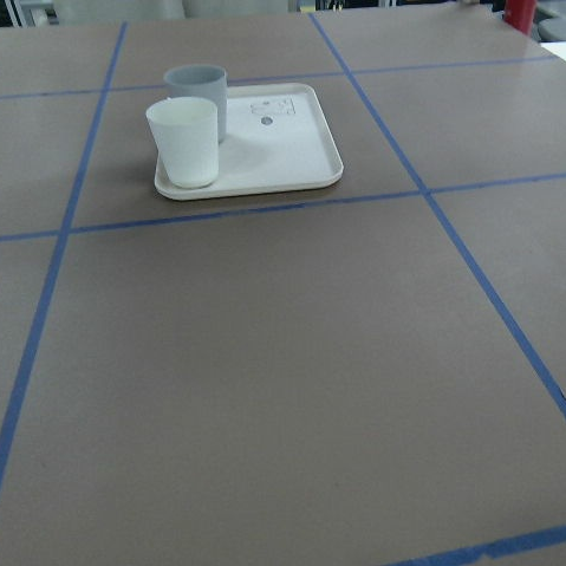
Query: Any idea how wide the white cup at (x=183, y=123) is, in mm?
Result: Roughly 67mm.
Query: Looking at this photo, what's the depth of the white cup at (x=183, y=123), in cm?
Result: Roughly 62.6cm.
